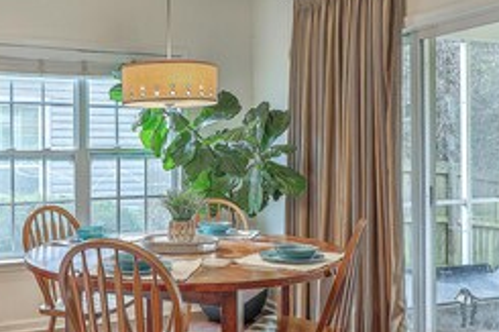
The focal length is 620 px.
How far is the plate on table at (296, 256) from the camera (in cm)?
271.5
